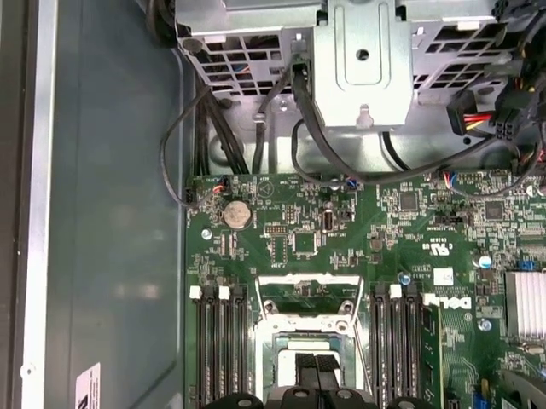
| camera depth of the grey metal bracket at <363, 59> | 16.7 cm |
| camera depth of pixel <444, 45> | 19.0 cm |
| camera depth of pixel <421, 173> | 23.2 cm |
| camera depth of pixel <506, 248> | 23.1 cm |
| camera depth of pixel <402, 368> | 23.0 cm |
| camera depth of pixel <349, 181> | 22.2 cm |
